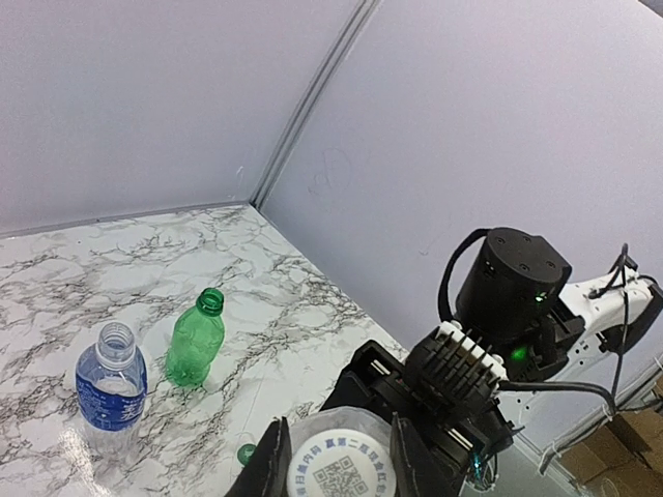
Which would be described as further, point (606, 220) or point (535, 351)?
point (606, 220)

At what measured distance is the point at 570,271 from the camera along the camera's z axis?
0.197 m

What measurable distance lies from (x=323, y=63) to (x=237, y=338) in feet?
2.154

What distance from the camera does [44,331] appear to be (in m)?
0.346

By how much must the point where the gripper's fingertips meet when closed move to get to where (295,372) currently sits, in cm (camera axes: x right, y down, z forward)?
(-7.0, 13.7, 45.2)

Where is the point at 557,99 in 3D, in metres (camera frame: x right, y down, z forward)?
(0.429, -0.303, 0.544)

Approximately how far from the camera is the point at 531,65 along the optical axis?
554mm

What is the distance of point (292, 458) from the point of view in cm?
8.5

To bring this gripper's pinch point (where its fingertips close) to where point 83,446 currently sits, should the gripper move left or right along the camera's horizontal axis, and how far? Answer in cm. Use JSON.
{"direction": "left", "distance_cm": 28.5}

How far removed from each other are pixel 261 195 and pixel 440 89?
1.802 ft

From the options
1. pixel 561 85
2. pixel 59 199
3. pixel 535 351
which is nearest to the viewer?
pixel 535 351

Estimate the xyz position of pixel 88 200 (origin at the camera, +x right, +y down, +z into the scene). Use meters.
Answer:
(-0.462, -0.102, 0.530)

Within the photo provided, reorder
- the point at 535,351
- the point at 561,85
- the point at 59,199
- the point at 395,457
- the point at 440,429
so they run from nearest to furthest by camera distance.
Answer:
the point at 395,457 → the point at 440,429 → the point at 535,351 → the point at 59,199 → the point at 561,85

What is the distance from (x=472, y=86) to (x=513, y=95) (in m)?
0.087

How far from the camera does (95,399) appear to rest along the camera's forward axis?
213 millimetres

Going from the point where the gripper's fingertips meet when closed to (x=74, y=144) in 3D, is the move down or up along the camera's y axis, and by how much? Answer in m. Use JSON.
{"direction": "up", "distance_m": 0.234}

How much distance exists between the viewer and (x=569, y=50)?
1.658 feet

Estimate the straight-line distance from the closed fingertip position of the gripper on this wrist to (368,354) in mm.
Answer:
111

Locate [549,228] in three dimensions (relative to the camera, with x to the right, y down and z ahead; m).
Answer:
(0.417, -0.053, 0.603)

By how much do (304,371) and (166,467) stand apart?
0.924 feet

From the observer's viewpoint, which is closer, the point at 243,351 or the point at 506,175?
the point at 243,351

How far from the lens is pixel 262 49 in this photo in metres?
0.611

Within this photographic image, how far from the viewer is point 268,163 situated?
895 mm

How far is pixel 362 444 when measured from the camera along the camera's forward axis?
88 millimetres

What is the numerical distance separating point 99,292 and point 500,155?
0.759m

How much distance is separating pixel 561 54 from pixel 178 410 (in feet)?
2.918

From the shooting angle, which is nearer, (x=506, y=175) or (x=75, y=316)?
(x=75, y=316)
